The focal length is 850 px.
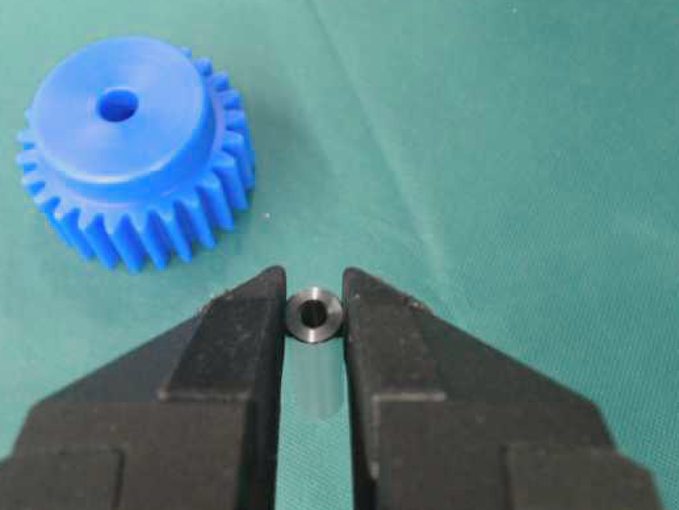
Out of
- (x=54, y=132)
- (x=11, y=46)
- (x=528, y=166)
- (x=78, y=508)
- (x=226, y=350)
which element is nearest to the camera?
(x=78, y=508)

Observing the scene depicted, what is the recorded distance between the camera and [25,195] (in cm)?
31.5

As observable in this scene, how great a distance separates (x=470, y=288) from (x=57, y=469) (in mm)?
223

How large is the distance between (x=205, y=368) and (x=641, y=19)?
0.29 meters

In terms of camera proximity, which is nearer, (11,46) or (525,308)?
(525,308)

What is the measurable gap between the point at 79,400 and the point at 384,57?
0.27 meters

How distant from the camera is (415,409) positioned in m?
0.10

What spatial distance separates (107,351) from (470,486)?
225 mm

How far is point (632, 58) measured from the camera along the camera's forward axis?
1.084ft

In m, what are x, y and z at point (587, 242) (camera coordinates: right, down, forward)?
(0.085, -0.004, 0.296)

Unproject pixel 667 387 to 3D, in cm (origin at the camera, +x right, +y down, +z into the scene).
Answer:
(10.3, 4.2, 27.2)

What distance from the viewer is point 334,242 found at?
0.987 feet

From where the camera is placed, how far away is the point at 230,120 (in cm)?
29.0

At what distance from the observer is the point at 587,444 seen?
0.282ft

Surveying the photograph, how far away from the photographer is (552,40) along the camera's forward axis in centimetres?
33.6

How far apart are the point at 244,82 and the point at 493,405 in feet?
0.85

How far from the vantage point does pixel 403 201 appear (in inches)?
12.09

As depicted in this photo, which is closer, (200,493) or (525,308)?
(200,493)

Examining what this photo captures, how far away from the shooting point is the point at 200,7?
35.4 centimetres

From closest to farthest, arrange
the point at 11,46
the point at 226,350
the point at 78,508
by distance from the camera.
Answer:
the point at 78,508 < the point at 226,350 < the point at 11,46

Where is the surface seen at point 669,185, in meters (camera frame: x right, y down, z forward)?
(0.116, -0.024, 0.304)

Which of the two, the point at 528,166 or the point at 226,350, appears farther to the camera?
the point at 528,166

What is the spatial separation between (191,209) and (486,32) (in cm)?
14.2
